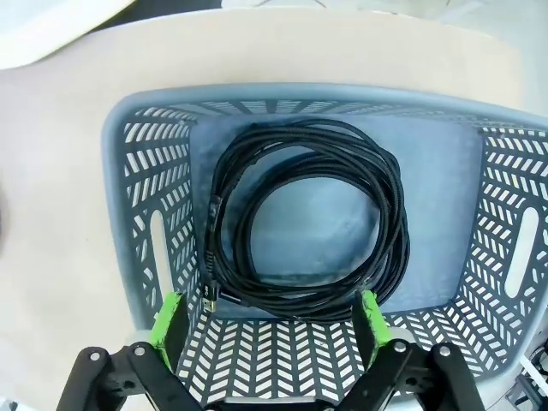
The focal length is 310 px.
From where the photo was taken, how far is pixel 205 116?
245 mm

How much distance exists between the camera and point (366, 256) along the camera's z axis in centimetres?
28.7

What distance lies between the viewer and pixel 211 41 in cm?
23.0

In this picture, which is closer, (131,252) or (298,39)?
(131,252)

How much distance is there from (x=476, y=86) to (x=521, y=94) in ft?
0.229

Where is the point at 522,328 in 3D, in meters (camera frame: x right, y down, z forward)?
(0.218, 0.102, 0.193)

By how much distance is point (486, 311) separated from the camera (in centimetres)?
24.5

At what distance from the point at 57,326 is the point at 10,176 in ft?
0.666

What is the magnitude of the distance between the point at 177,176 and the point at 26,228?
223mm

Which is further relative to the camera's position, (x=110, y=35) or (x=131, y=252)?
(x=110, y=35)

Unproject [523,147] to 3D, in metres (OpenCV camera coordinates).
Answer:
(0.211, -0.054, 0.196)

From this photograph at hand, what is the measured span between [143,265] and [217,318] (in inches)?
6.14

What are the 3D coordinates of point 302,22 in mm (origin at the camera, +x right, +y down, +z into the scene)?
(24, -159, 226)

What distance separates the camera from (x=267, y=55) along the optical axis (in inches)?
9.23

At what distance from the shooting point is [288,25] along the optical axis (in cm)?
22.7

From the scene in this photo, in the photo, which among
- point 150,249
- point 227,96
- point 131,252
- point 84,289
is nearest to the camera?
point 227,96

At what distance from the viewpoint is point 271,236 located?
279 millimetres

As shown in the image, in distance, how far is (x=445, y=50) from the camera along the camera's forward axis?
0.759 feet

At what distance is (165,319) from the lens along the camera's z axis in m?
0.113

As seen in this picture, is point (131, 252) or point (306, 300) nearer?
point (131, 252)

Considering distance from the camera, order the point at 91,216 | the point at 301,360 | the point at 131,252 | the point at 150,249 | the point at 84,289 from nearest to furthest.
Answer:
the point at 131,252 → the point at 150,249 → the point at 301,360 → the point at 91,216 → the point at 84,289

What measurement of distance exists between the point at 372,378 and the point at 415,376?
0.82 inches

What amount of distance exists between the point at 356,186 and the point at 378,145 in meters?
0.041
